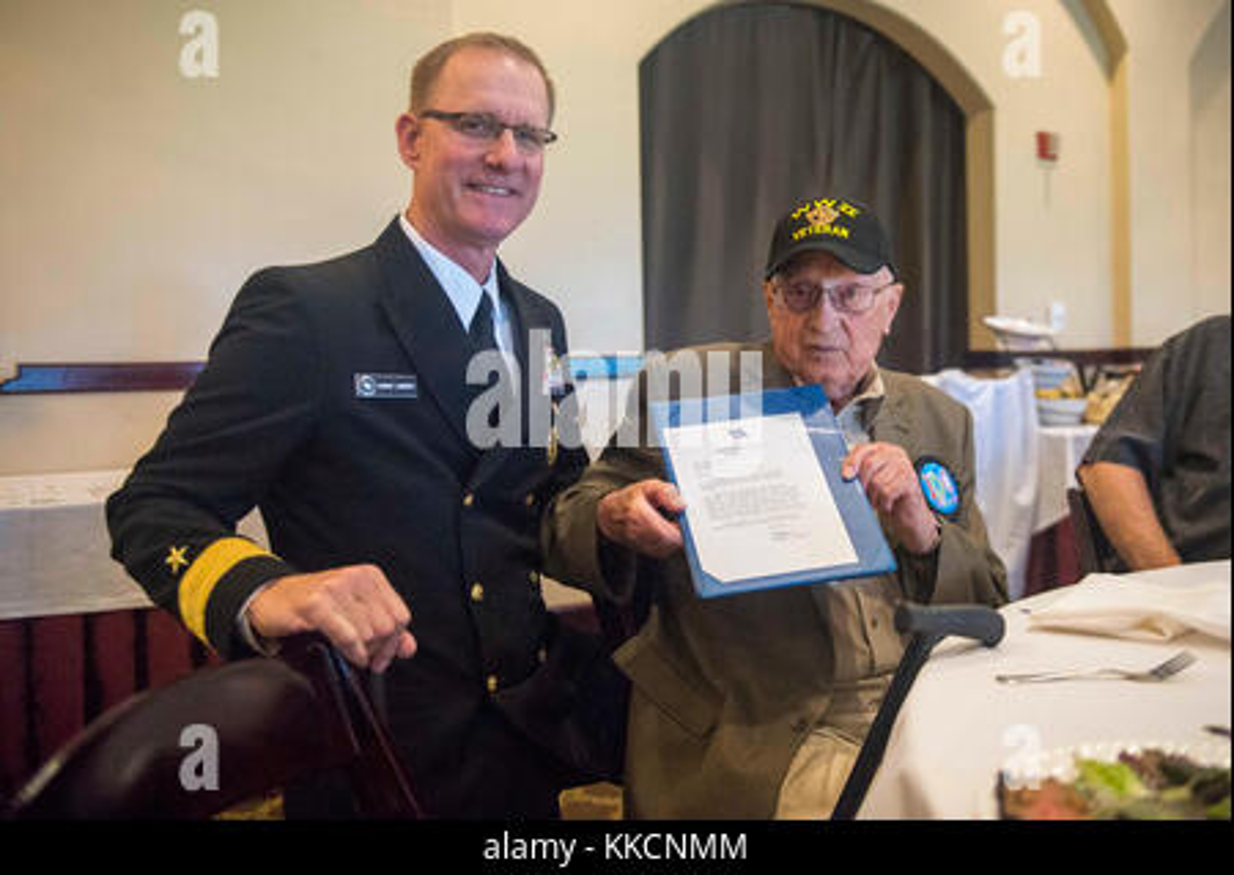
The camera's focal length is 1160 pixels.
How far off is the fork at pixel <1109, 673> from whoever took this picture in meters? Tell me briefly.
It's about 1.12 metres away.
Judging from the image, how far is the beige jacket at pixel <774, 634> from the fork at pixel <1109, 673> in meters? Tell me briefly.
Best guess: 0.56 metres.
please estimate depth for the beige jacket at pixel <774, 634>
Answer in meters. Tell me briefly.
Approximately 1.62 metres.
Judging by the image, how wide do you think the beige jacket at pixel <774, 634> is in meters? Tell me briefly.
About 0.46 metres, judging by the image.
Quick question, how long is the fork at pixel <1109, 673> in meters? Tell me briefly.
I make the fork at pixel <1109, 673> about 0.18 metres.
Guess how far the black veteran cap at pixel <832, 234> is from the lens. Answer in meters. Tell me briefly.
Its depth is about 1.67 metres.
